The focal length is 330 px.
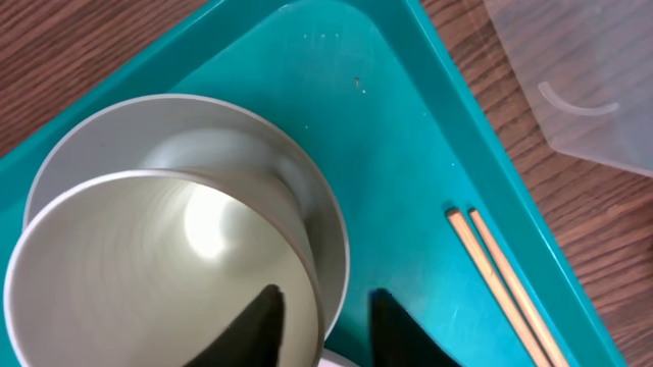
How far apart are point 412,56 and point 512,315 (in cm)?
14.4

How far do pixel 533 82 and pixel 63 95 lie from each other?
0.225 m

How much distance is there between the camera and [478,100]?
158 mm

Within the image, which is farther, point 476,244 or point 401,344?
point 476,244

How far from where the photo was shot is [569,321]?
0.172 metres

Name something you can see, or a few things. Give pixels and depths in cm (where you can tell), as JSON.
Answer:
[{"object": "small white cup", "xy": [154, 266]}, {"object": "teal tray", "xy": [408, 153], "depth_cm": 16.2}, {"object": "grey-green bowl", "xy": [123, 138]}]

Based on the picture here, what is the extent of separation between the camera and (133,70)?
0.140 meters

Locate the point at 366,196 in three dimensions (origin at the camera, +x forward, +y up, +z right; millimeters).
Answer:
(166, -6, 20)

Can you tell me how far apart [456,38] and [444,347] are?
160 millimetres

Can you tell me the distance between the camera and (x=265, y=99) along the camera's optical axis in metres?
0.157

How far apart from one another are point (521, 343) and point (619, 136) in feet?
0.387

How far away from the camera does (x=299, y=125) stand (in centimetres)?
16.0

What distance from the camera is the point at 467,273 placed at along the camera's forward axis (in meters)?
0.173

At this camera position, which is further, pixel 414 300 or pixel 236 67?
pixel 414 300

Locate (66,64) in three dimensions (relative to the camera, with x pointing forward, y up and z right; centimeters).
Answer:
(15.7, 5.7, -12.5)

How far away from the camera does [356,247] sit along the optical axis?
17.1 centimetres

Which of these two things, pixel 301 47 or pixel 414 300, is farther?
pixel 414 300

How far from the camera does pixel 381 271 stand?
0.174m
